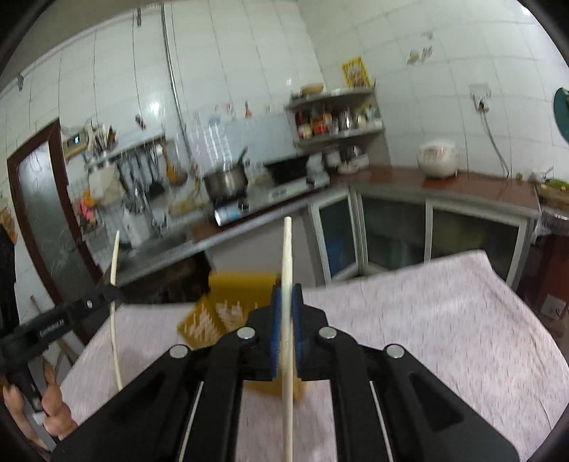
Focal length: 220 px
Prompt: What's the distance from my viewpoint to the rice cooker at (436, 158)?
1) 50.6 cm
2) 88.6 cm
3) 28.9 cm
Response: 2

Prompt: How long would a straight line from the spot at (325, 415) to the rice cooker at (436, 158) be?
1) 117.5 cm
2) 58.7 cm
Response: 1

Prompt: Is it the spot at (409, 294) or the spot at (310, 145) that's farther from the camera?
1) the spot at (310, 145)
2) the spot at (409, 294)
Response: 1

Prompt: Distance from the spot at (448, 148) to the spot at (286, 212)?
1) 134.7 cm
2) 94.7 cm
Response: 2

